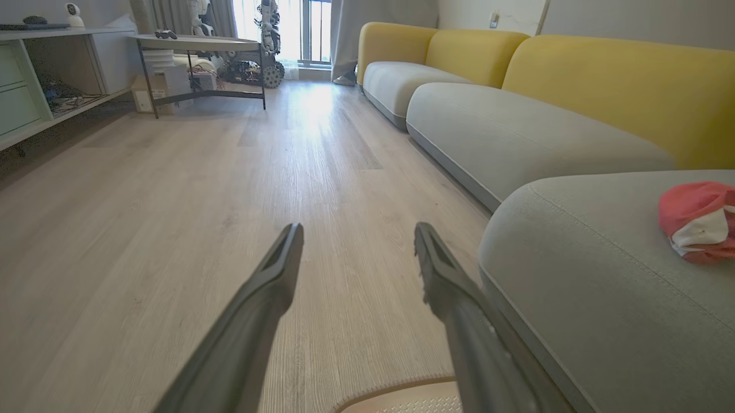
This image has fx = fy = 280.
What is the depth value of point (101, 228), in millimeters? It's roughly 822 mm from the lens.
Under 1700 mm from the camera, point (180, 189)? yes
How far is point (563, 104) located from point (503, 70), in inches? They're about 20.8 in apart.
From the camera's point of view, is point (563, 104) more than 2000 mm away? no
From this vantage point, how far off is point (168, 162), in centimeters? Close to 122.5 cm.
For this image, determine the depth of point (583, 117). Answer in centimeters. Point (583, 117) sits about 107.4 cm away.
